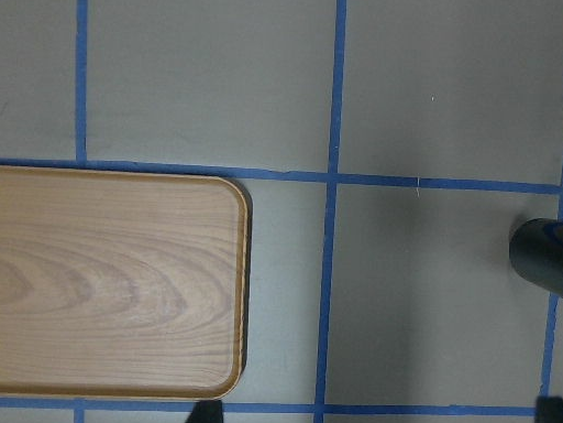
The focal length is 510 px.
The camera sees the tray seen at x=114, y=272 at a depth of 50.1cm.
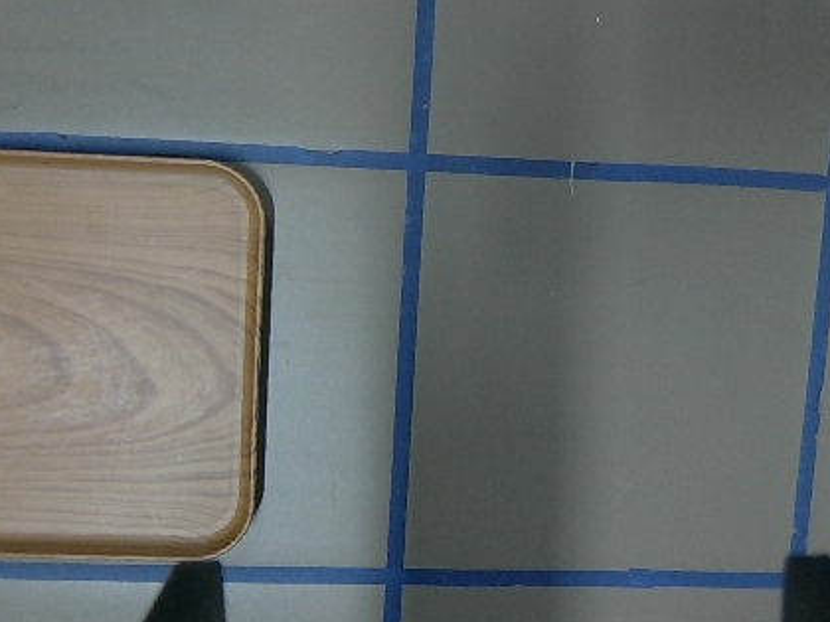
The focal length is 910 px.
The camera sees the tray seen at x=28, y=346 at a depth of 50.2cm.
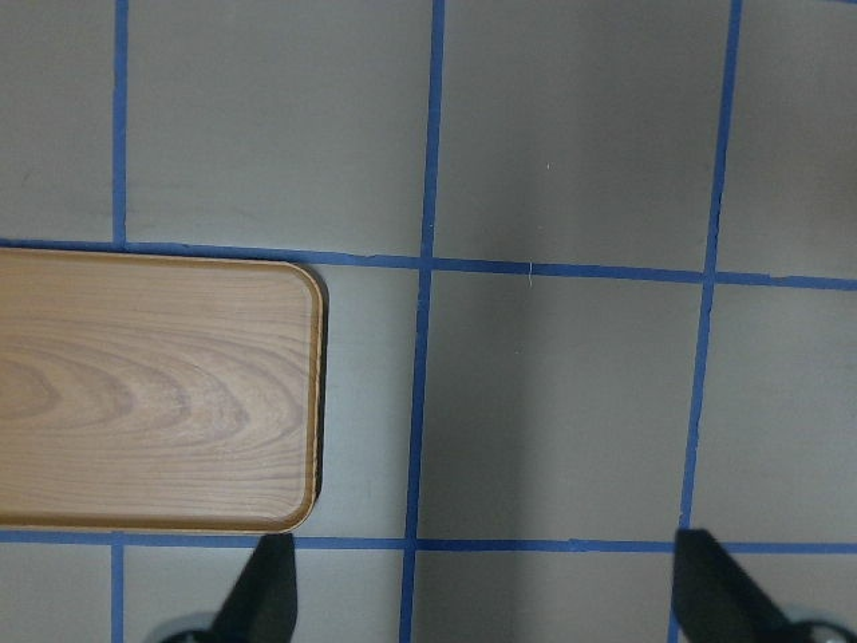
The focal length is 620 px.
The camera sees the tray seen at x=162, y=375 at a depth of 50.1cm.
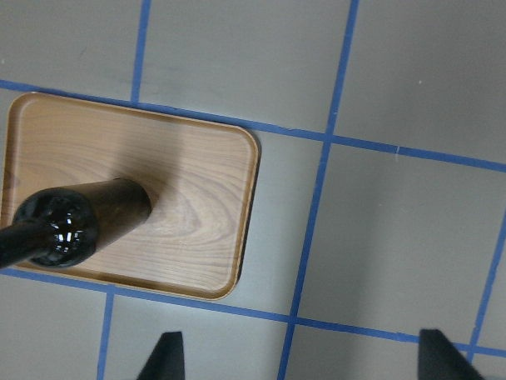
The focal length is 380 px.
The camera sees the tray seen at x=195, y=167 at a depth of 48.5cm.
